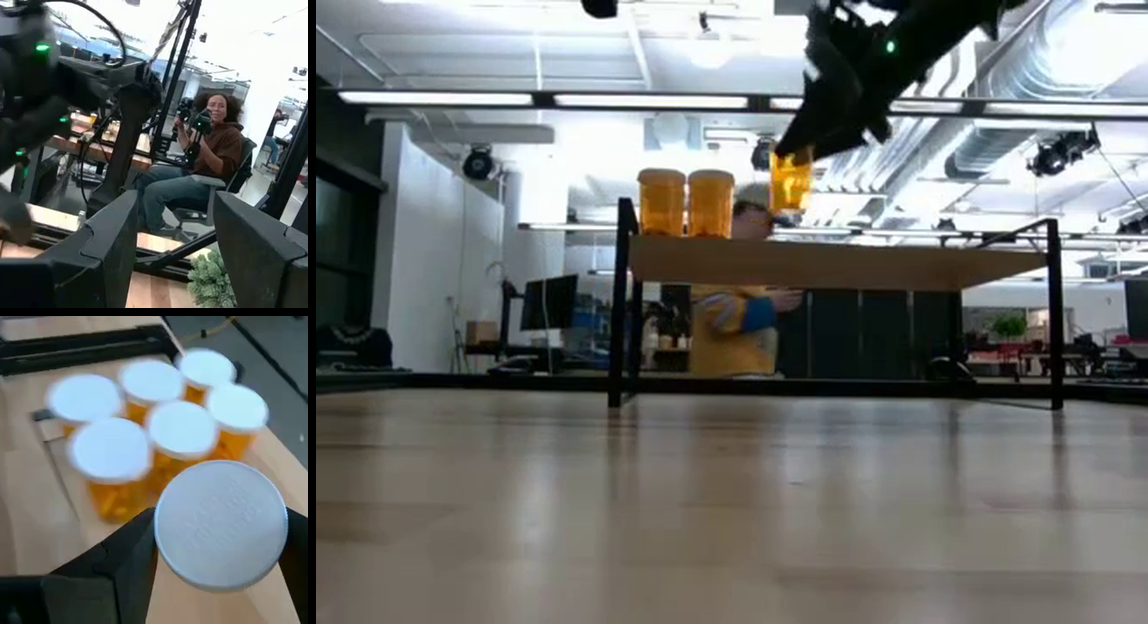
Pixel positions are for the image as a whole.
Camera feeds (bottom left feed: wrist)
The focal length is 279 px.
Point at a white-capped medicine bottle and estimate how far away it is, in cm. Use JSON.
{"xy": [221, 524], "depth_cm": 9.4}
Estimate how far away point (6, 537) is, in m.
0.32
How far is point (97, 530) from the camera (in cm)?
34.5
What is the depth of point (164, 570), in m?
0.33
